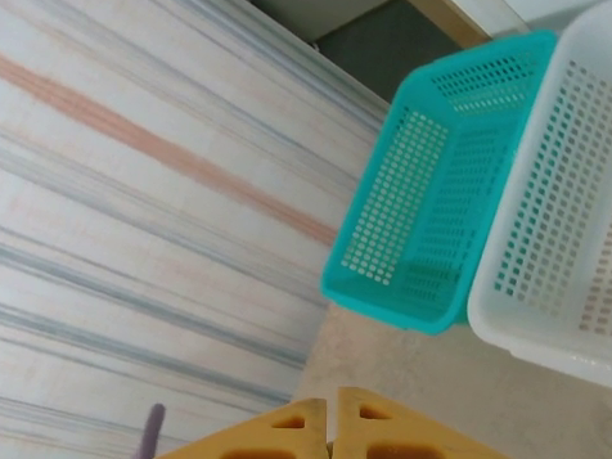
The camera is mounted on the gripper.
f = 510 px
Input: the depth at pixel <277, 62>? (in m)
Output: 0.856 m
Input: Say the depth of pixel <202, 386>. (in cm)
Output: 82.8 cm
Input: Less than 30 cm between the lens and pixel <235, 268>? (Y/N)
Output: N
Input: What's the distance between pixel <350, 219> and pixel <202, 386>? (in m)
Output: 0.375 m
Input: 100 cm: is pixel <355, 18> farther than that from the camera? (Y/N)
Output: Y
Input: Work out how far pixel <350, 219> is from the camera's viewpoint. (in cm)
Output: 70.4 cm
